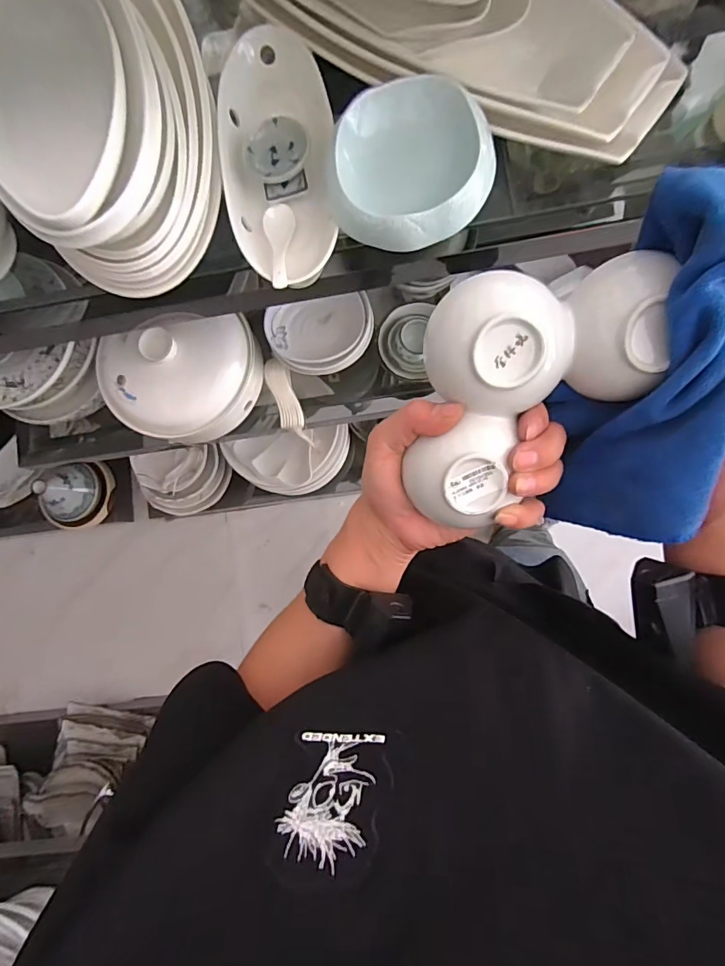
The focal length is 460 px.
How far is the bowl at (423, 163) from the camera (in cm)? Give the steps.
Edge pixels: (413, 75), (412, 252)
Physical size ≈ 20.0 cm
Size in pixels = √((413 - 412)² + (252 - 75)²) = 177 px
Distance = focal length · physical size / size in pixels = 460 · 20.0 / 177 = 52.0 cm
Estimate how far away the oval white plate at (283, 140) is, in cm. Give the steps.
Edge pixels: (270, 23), (278, 289)
Physical size ≈ 33.4 cm
Size in pixels = √((278 - 270)² + (289 - 23)²) = 266 px
Distance = focal length · physical size / size in pixels = 460 · 33.4 / 266 = 57.8 cm
